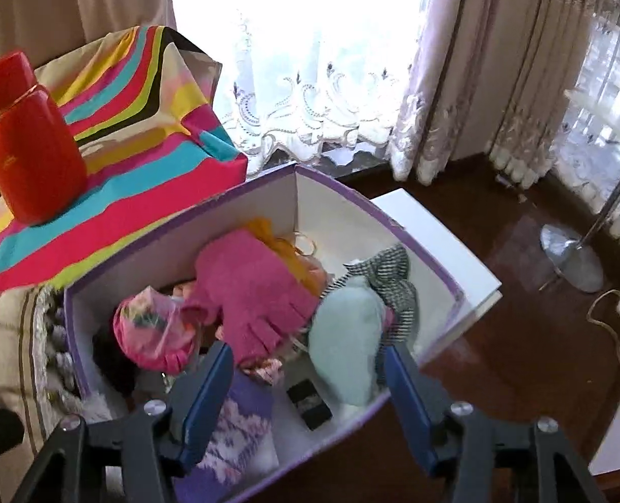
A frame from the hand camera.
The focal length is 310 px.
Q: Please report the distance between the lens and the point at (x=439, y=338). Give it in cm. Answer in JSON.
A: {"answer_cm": 22.9}
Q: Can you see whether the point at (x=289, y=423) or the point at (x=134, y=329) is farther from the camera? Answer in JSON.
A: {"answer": "point at (x=289, y=423)"}
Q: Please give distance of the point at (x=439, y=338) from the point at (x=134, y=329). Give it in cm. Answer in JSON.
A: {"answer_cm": 24.3}
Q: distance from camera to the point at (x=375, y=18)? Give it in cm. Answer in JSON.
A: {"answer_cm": 86.0}
